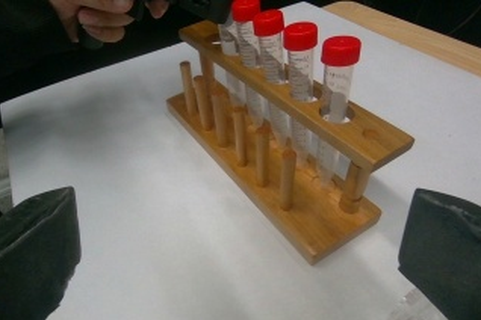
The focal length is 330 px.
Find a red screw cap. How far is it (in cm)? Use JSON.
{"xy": [268, 18], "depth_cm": 21.9}
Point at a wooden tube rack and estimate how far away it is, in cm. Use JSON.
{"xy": [319, 215], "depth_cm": 24.8}
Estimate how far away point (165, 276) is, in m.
0.244
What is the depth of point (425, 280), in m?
0.081
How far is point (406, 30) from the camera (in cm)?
48.9
